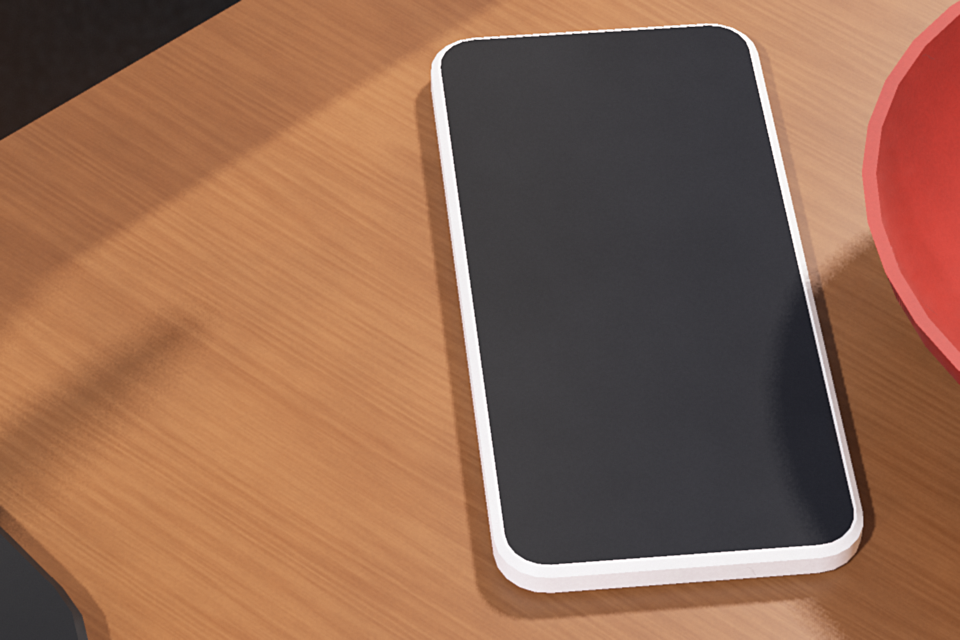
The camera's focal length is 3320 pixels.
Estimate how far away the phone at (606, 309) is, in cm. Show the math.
Actual size ≈ 7.6 cm
Edge pixels: (464, 329), (809, 283)
Apparent size = sqrt((809 - 464)^2 + (329 - 283)^2) = 348 px
Distance = focal length * actual size / apparent size = 3320 * 7.6 / 348 = 72.5 cm
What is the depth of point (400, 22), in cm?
78.9
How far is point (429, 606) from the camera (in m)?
0.675
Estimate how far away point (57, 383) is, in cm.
71.3
